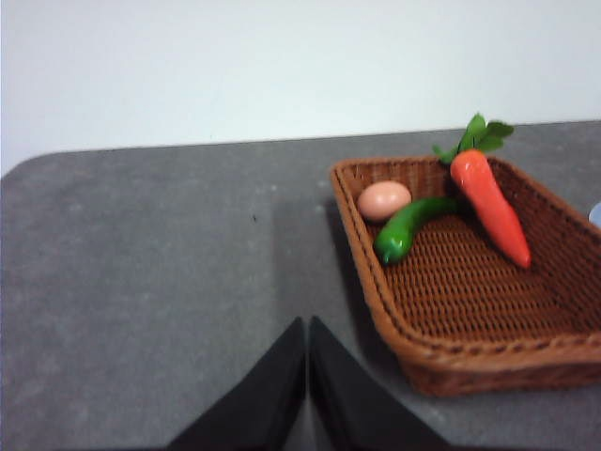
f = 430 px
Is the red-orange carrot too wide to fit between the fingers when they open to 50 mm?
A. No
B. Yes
A
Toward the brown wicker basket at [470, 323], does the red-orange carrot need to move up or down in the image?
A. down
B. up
A
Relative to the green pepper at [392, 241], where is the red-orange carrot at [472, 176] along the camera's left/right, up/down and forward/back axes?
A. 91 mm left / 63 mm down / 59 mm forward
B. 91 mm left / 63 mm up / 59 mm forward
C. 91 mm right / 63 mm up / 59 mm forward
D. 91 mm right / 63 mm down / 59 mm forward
C
